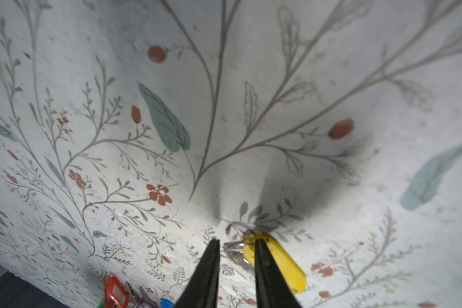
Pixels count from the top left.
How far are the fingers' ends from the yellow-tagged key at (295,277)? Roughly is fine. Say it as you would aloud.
forty-four millimetres

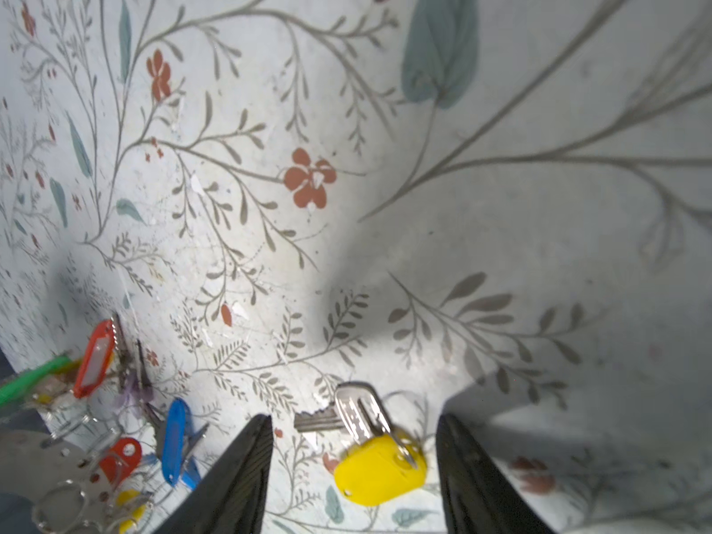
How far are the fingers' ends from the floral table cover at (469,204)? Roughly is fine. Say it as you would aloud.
seventy-three millimetres

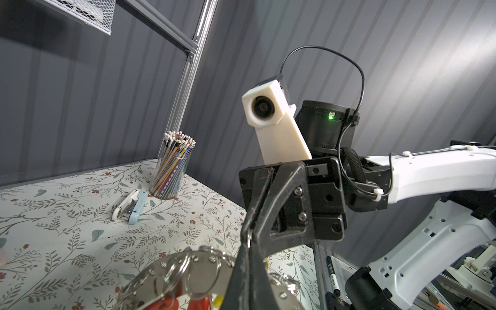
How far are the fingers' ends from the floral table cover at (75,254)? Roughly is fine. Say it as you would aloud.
three hundred eighty-five millimetres

